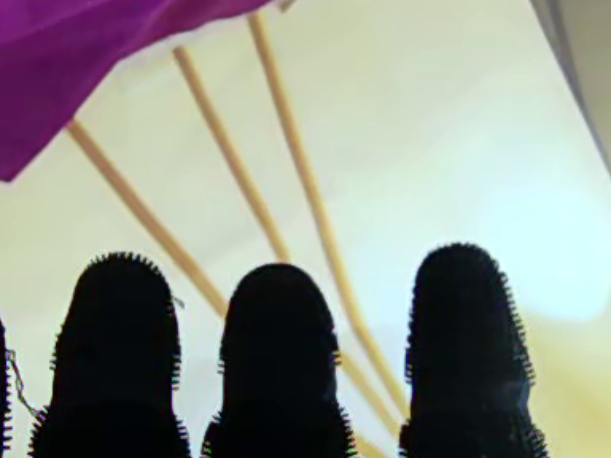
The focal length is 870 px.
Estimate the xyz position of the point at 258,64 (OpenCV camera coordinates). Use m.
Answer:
(-0.035, -0.124, 0.649)

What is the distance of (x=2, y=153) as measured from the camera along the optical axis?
43.1cm

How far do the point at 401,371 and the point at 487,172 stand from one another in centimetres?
17.8

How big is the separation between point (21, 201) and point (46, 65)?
221 millimetres

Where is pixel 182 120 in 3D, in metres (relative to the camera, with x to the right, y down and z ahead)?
(-0.089, -0.079, 0.627)

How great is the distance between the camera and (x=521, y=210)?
725 millimetres

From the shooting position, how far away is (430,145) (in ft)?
2.284

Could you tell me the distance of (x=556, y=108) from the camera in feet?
2.437

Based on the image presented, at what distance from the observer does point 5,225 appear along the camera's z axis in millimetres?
576

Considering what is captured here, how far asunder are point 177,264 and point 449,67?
0.899 feet

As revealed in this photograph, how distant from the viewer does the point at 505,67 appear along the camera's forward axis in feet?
2.380

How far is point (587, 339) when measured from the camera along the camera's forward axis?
0.736 meters

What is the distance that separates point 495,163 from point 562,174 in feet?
0.218

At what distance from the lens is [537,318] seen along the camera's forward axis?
2.364 feet

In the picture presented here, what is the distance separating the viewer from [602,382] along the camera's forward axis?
73.5 centimetres

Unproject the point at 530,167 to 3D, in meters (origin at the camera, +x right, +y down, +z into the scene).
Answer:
(0.188, -0.052, 0.730)
